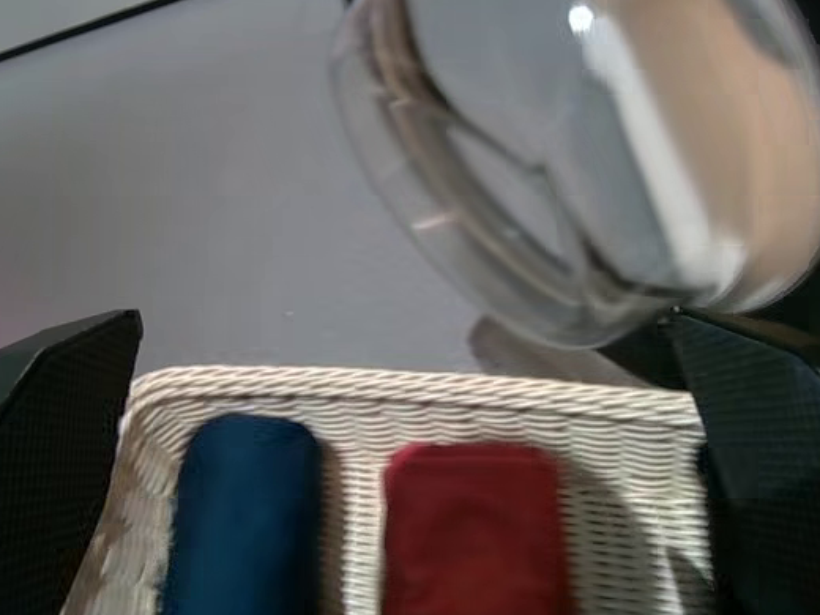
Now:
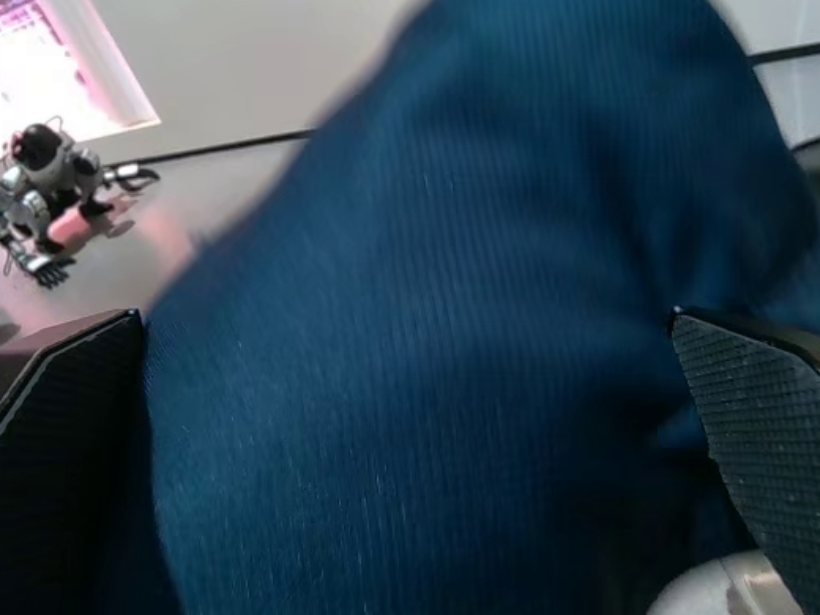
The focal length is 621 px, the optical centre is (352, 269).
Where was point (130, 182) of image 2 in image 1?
out of view
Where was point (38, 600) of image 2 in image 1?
on the gripper
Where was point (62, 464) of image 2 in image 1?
on the gripper
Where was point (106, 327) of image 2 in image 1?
on the gripper
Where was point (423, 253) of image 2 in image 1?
out of view
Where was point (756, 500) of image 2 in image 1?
on the gripper
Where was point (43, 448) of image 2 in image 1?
on the gripper
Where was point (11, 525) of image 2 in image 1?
on the gripper
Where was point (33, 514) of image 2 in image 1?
on the gripper
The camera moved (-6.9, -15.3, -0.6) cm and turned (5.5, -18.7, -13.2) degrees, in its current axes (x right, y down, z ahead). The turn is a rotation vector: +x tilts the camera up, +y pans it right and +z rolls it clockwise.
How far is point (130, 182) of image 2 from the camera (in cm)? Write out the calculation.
Match in image 1: out of view, so can't triangulate
Estimated depth ≈ 249.4 cm
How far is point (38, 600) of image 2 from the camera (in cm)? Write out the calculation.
Match in image 1: it moves with the camera, so can't triangulate
Estimated depth ≈ 7.0 cm
